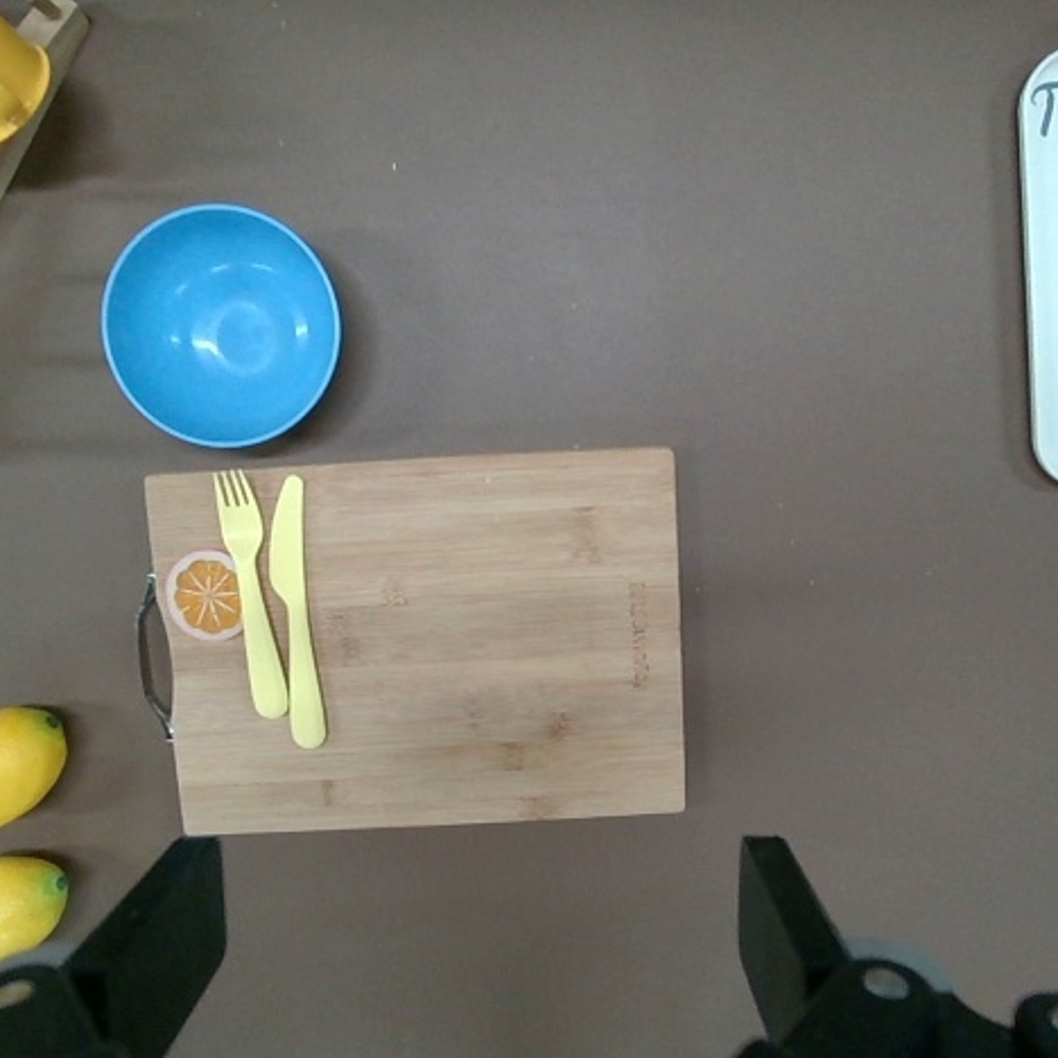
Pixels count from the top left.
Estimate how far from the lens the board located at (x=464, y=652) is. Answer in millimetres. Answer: 555 mm
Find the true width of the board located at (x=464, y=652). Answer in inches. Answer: 12.7 in
